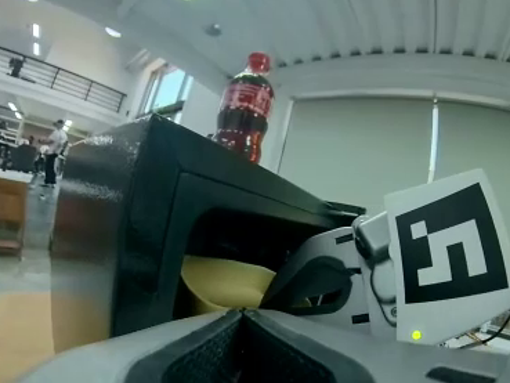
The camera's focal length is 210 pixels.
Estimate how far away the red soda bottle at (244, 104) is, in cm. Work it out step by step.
Actual size ~ 5.5 cm
Edge pixels: (222, 100), (270, 110)
Size in the image = sqrt((270 - 222)**2 + (110 - 100)**2) = 49 px
Depth = focal length * actual size / size in the image = 210 * 5.5 / 49 = 23.6 cm
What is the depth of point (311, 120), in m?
2.381
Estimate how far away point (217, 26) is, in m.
1.546
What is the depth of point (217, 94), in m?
3.200
